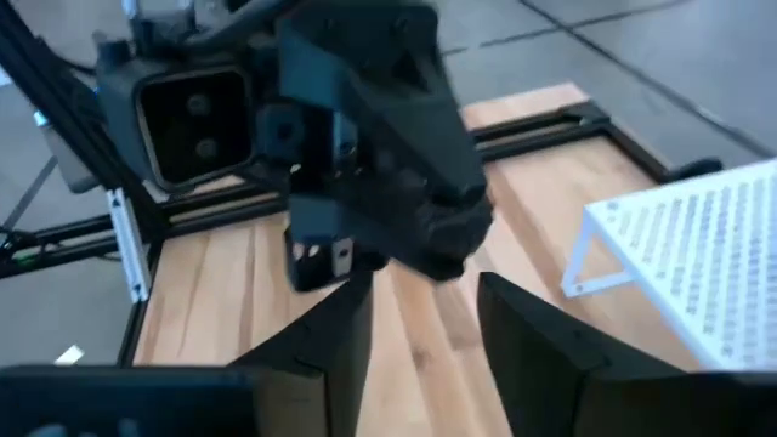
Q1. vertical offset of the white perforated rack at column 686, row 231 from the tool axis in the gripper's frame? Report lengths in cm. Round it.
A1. The up/down move of the end effector in its own frame that lines it up with the white perforated rack at column 686, row 231 is 7 cm down.

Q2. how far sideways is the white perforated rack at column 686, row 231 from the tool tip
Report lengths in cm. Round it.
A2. Laterally, the white perforated rack lies away from the gripper tips by 24 cm right.

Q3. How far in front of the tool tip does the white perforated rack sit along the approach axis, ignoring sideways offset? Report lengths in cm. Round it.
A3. The approach depth from the fingertips to the white perforated rack is about 21 cm.

